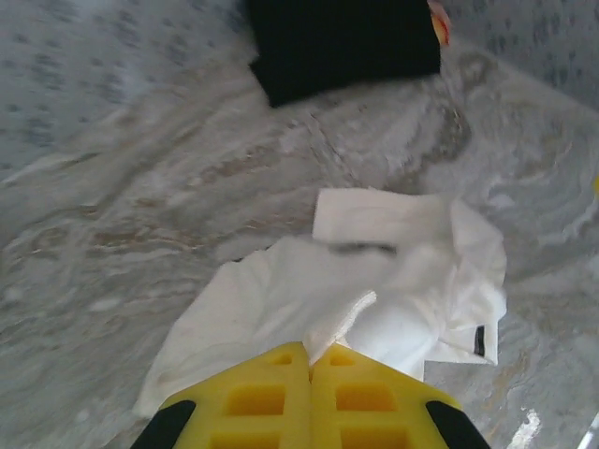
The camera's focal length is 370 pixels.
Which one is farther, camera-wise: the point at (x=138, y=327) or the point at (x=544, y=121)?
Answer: The point at (x=544, y=121).
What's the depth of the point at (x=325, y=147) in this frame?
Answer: 51.7 centimetres.
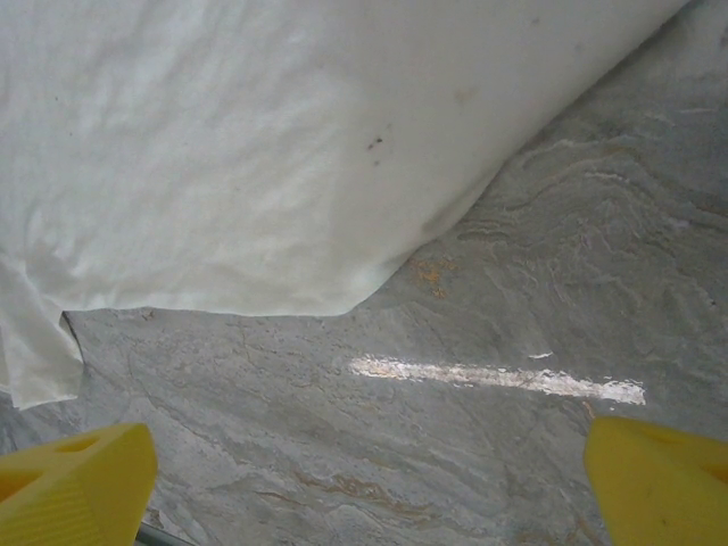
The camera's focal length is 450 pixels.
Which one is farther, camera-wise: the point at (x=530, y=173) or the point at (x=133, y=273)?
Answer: The point at (x=133, y=273).
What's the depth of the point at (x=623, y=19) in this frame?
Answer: 11.5 centimetres.
